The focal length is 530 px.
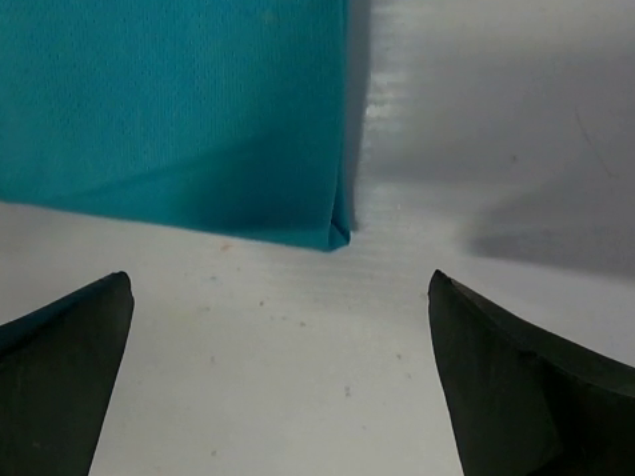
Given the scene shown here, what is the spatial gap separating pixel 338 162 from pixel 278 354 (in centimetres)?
9.6

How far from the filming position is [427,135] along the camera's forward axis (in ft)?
0.473

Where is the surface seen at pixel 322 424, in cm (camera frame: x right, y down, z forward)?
(0.2, 8.3, 23.4)

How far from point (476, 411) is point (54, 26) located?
0.530 feet

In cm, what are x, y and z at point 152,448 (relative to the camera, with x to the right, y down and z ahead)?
(-9.5, 12.2, 30.1)

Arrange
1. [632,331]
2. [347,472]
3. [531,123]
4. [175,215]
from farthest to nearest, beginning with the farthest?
[347,472] → [175,215] → [632,331] → [531,123]

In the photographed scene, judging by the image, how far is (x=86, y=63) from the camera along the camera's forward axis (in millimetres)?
162

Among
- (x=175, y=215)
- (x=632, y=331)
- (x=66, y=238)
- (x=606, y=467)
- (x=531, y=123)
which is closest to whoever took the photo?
(x=606, y=467)

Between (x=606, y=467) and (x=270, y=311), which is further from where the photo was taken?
(x=270, y=311)

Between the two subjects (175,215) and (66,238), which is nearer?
(175,215)

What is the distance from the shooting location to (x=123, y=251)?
0.697ft

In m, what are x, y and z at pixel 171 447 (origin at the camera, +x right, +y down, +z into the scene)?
(-0.082, 0.118, 0.293)

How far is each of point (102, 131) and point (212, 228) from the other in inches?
1.99

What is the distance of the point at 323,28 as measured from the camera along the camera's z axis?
13.4 centimetres

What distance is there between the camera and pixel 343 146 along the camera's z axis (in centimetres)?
15.4

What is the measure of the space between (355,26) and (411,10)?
0.048 feet

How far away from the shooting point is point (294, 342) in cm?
21.0

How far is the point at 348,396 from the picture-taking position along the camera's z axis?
0.714 feet

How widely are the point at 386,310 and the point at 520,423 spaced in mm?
96

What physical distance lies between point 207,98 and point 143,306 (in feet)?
0.364

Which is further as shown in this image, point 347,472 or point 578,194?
point 347,472

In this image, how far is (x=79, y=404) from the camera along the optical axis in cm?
11.3

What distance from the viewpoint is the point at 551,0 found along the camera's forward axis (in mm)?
118
